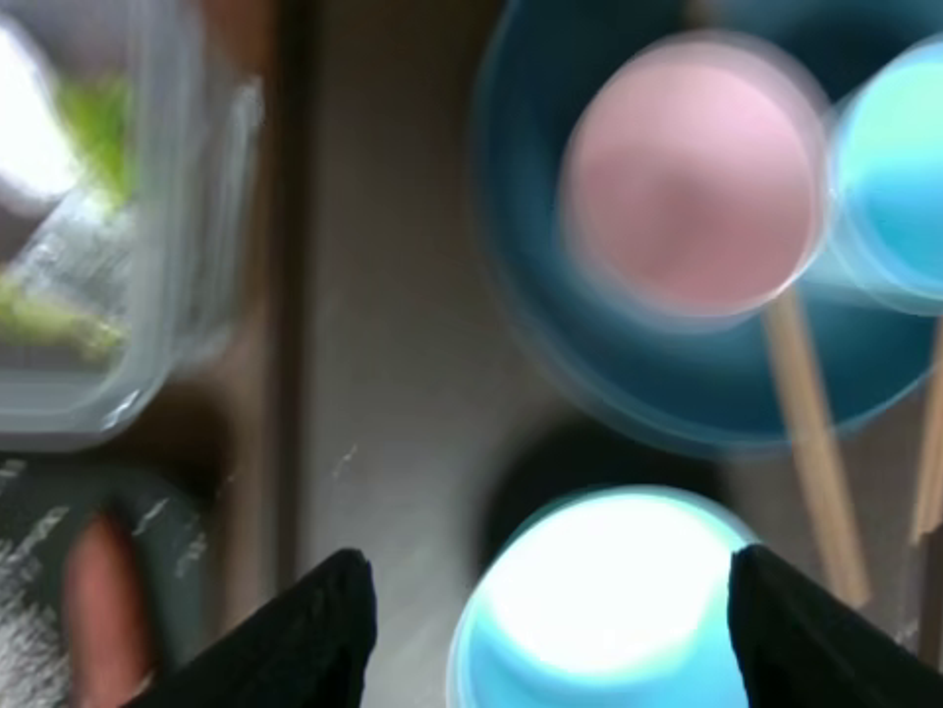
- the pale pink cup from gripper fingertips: 0.123 metres
